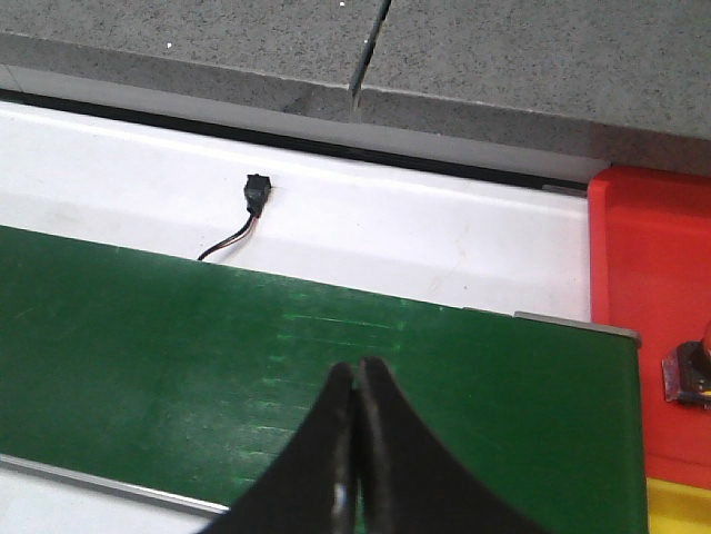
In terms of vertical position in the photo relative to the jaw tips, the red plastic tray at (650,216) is further up.
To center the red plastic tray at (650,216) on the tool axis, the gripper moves 25.3 cm right and 6.6 cm down.
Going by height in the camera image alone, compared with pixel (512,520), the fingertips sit higher.
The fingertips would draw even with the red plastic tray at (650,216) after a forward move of 36.4 cm.
